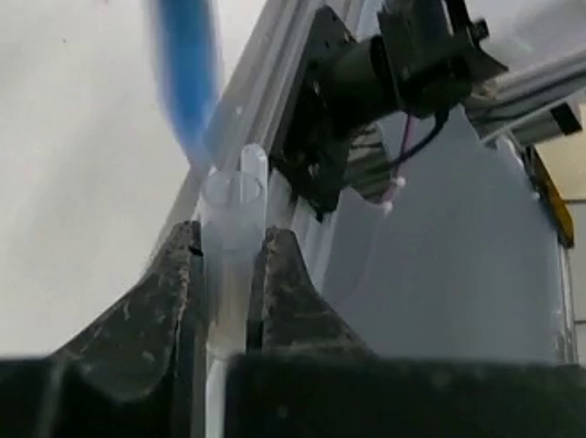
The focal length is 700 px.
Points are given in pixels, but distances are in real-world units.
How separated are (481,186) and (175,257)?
0.73 metres

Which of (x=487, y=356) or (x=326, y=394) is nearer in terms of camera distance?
(x=326, y=394)

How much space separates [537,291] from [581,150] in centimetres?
106.8

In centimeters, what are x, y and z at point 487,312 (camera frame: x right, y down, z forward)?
(19.4, 9.3, 71.8)

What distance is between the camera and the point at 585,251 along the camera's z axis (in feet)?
8.82

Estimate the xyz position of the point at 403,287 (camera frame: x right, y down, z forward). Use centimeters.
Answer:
(9.1, 5.6, 58.8)

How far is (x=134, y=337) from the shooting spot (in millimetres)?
87

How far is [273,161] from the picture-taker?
483 millimetres

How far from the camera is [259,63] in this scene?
0.51 metres

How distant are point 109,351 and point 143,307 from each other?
0.02 m

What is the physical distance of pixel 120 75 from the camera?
38.7 cm

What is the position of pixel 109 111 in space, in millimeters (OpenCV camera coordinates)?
(-100, -59, 373)

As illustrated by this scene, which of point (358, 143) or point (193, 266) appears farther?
point (358, 143)

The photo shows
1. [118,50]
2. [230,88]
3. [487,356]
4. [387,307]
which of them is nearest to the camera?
[118,50]

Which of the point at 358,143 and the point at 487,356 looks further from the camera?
the point at 487,356

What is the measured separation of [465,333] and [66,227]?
43.3 cm

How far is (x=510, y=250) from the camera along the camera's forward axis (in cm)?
82.7

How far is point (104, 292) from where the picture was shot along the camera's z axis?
338 millimetres

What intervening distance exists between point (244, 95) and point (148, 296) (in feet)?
1.28

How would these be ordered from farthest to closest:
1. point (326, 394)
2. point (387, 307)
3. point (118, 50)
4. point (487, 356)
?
point (487, 356), point (387, 307), point (118, 50), point (326, 394)

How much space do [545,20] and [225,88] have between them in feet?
0.69

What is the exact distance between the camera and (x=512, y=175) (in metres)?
0.91

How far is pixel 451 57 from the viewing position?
46.2cm
